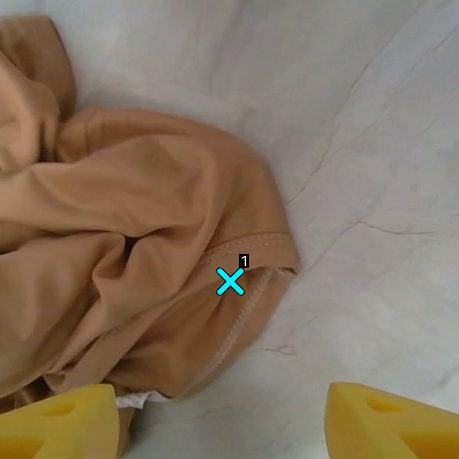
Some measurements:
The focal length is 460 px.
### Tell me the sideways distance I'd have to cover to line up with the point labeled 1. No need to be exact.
6 millimetres right

